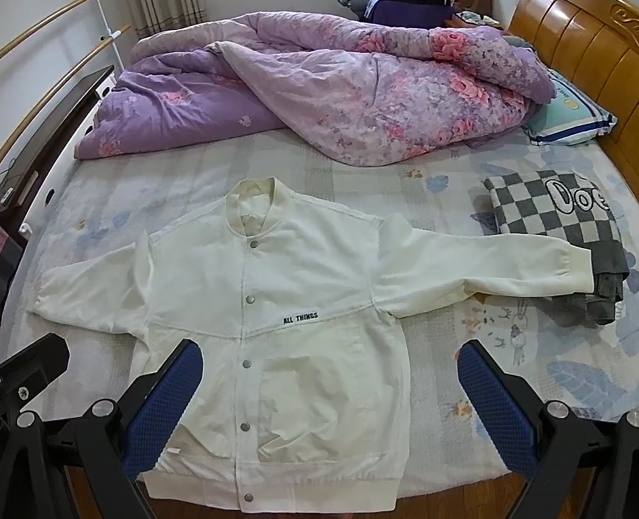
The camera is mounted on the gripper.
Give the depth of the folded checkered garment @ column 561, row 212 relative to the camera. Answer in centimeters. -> 55.8 centimeters
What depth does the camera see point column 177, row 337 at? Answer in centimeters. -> 56.8 centimeters
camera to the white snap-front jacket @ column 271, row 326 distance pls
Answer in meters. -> 0.568 meters
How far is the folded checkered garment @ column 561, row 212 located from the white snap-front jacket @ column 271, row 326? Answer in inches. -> 25.9 inches
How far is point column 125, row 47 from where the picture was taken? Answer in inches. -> 85.3 inches
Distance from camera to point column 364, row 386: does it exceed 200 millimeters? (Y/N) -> Y
